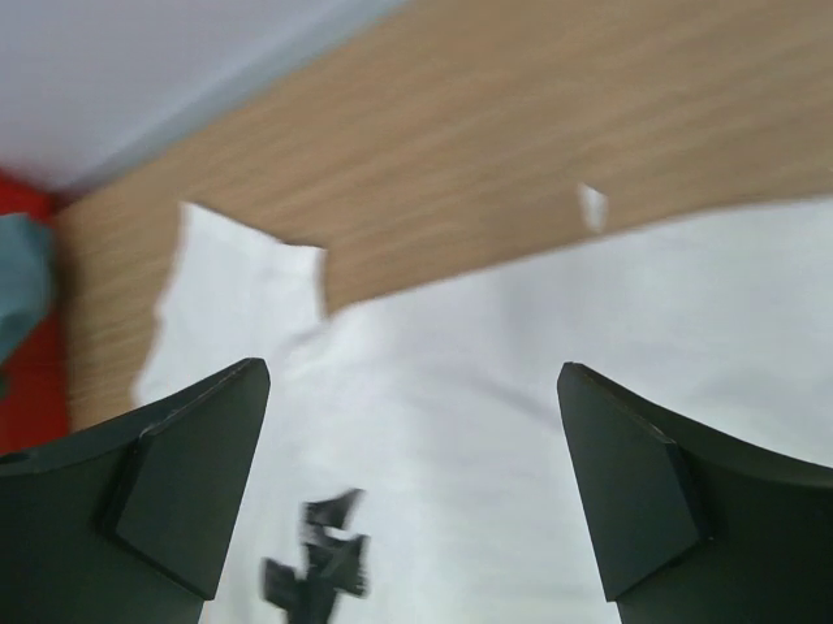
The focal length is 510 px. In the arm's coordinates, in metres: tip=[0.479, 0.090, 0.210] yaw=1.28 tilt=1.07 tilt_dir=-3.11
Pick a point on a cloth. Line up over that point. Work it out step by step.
Cloth: pixel (414, 399)
Spot straight below the gripper: (567, 370)
Gap right in the image ≈ -0.108 m
Gap up in the image ≈ -0.022 m
Image right, in the arm's axes = (cos(yaw), sin(yaw)) = (cos(1.28), sin(1.28)) = (0.287, 0.958)
Image up, in the arm's axes = (-sin(yaw), cos(yaw)) = (-0.958, 0.287)
Move = gap right × image right + gap up × image up = -0.108 × (0.287, 0.958) + (-0.022) × (-0.958, 0.287) = (-0.010, -0.110) m
Target = tip + move = (0.479, 0.090) + (-0.010, -0.110) = (0.469, -0.020) m
Distance to move = √((-0.010)² + (-0.110)²) = 0.110 m
Lined up already (within 0.02 m)? 0.110 ≥ 0.02, so no
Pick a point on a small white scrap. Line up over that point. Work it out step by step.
Small white scrap: pixel (594, 202)
Spot straight below the gripper: (567, 370)
Gap right in the image ≈ 0.020 m
Gap up in the image ≈ 0.103 m
Image right, in the arm's axes = (cos(yaw), sin(yaw)) = (cos(1.28), sin(1.28)) = (0.287, 0.958)
Image up, in the arm's axes = (-sin(yaw), cos(yaw)) = (-0.958, 0.287)
Move = gap right × image right + gap up × image up = 0.020 × (0.287, 0.958) + 0.103 × (-0.958, 0.287) = (-0.093, 0.049) m
Target = tip + move = (0.479, 0.090) + (-0.093, 0.049) = (0.386, 0.139) m
Distance to move = √((-0.093)² + 0.049²) = 0.105 m
Lined up already (within 0.02 m)? 0.105 ≥ 0.02, so no
